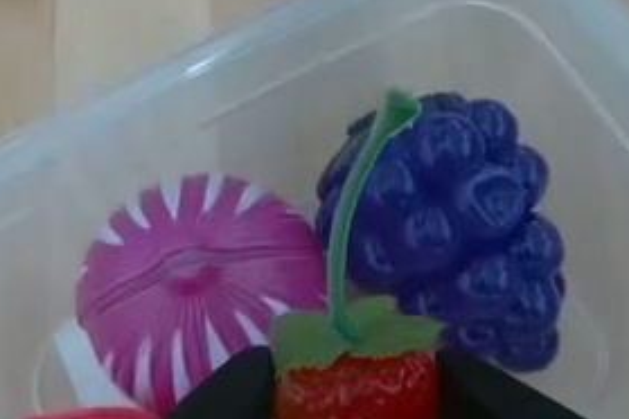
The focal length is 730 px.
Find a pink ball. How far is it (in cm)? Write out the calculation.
Location: (204, 255)
Edges: (93, 342), (292, 210)
Size in pixels = sqrt((292 - 93)^2 + (342 - 210)^2) = 239 px
Actual size: about 4.9 cm
Depth = focal length * actual size / size in pixels = 730 * 4.9 / 239 = 15.0 cm
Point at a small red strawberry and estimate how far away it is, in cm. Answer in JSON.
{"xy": [355, 352], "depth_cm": 9.8}
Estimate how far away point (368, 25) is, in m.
0.210
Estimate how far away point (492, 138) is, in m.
0.145
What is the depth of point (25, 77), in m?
0.212
